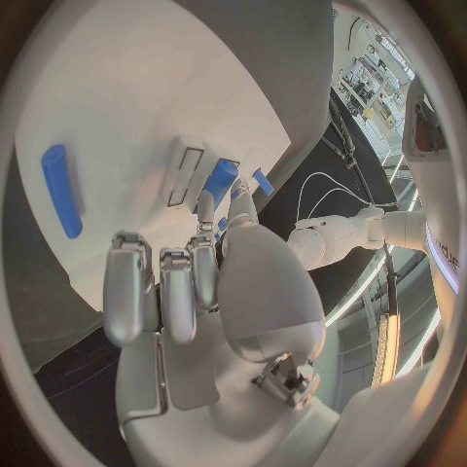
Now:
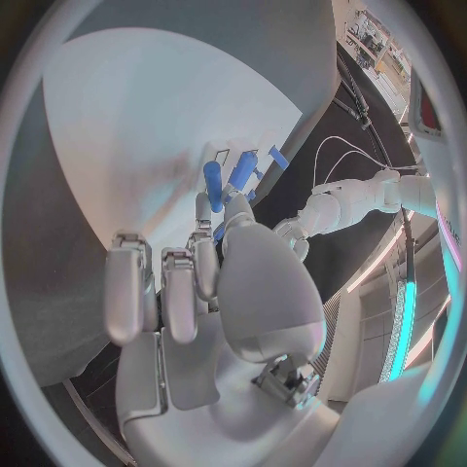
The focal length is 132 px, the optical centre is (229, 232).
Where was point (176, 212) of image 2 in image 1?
[135, 218]
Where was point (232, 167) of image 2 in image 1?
[206, 175]
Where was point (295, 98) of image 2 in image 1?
[286, 121]
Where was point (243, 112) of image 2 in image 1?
[227, 112]
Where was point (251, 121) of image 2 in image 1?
[235, 128]
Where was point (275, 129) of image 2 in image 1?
[262, 150]
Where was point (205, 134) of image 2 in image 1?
[176, 124]
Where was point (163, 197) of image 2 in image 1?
[117, 193]
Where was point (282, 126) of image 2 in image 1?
[270, 149]
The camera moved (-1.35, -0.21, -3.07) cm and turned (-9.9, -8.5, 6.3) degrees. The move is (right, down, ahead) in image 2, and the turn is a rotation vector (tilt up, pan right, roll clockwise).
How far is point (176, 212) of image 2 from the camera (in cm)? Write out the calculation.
In image 1: (135, 218)
Lens distortion: too large to triangulate
Depth by eye ≈ 15.1 cm
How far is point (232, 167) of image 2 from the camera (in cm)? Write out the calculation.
In image 1: (206, 175)
Lens distortion: too large to triangulate
Depth by eye ≈ 14.6 cm
